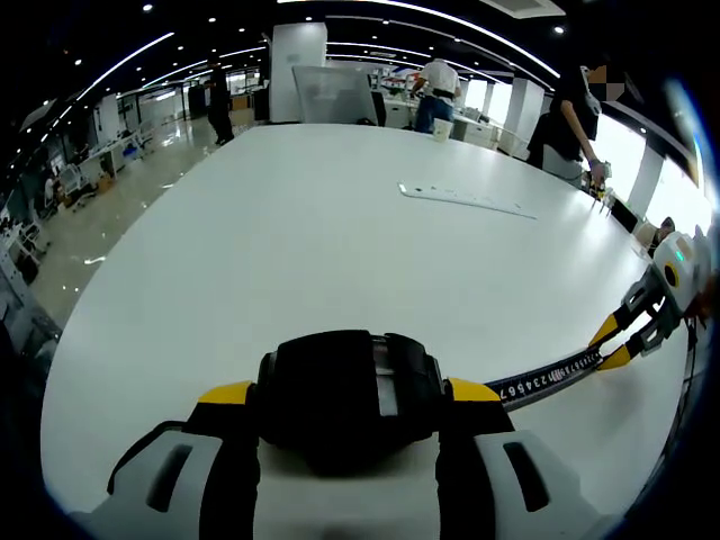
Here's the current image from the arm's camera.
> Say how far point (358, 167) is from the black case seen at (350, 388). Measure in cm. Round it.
44 cm
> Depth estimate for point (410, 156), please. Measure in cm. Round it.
53 cm
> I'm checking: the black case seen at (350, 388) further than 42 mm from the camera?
yes
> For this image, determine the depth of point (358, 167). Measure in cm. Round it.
44 cm
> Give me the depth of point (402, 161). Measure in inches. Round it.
20 in
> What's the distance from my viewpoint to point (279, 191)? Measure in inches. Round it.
13 in
